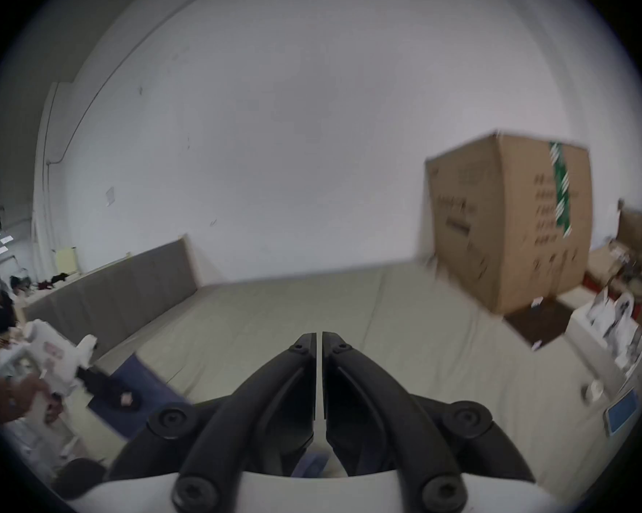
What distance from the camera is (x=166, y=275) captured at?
99.1cm

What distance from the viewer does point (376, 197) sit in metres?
0.980

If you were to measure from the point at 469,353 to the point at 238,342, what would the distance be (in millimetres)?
656

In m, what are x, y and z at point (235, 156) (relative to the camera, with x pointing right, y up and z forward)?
(-0.487, 0.570, 1.017)

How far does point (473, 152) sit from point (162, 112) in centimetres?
188.4

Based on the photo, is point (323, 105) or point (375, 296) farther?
point (323, 105)

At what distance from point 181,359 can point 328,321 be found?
0.510 meters

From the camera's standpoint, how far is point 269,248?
115.0 centimetres

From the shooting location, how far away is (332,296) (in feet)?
2.653

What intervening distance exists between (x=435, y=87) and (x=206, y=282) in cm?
186.4

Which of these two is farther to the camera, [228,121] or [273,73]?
[228,121]

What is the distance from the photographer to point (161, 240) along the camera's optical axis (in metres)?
1.285

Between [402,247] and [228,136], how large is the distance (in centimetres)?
116.7

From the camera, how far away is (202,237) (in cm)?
120.7

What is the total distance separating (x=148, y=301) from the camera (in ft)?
2.735

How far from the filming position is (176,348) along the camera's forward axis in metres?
0.578

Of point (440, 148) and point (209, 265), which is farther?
point (209, 265)

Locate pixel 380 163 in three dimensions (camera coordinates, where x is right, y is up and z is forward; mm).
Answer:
(297, 459, 925)

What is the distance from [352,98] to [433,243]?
86.5 cm

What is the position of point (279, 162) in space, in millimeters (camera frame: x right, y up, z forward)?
(-215, 495, 996)

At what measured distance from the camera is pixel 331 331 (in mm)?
592

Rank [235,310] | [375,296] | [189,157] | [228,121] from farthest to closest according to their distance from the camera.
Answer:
[189,157], [228,121], [235,310], [375,296]

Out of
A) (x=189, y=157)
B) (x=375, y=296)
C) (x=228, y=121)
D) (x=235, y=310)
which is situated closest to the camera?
(x=375, y=296)
